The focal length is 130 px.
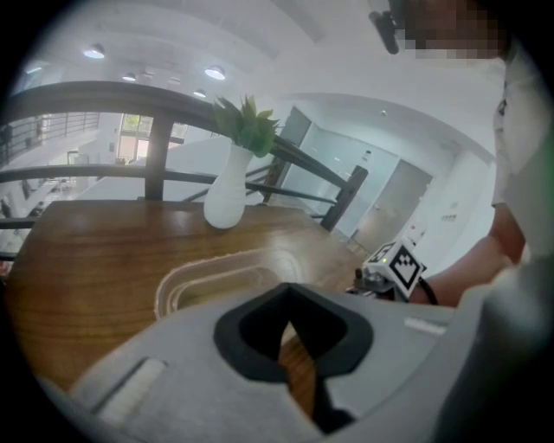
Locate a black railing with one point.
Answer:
(156, 143)

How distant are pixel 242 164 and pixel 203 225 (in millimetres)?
178

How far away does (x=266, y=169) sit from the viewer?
236.9 centimetres

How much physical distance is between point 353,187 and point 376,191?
78.23 inches

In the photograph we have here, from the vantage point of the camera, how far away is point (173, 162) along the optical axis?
1274mm

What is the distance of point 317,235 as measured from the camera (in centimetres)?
54.8

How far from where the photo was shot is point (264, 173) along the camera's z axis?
2419 mm

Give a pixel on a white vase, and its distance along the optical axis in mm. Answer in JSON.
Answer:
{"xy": [227, 195], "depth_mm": 278}

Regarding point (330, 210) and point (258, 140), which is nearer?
point (258, 140)

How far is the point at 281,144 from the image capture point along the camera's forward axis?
0.512 metres

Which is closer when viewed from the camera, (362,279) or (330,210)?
(362,279)

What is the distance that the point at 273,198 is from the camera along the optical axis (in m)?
3.355

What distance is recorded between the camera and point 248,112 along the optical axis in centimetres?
21.6

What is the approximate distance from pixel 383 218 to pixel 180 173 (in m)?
3.644

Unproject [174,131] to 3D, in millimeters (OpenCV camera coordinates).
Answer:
(-4708, -3803, 4020)

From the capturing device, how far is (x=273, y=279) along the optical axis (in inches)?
10.24

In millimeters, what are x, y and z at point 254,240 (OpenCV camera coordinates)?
(-79, 54, 342)

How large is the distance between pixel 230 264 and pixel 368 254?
3555mm

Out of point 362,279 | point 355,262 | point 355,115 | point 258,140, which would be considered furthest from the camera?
point 355,115
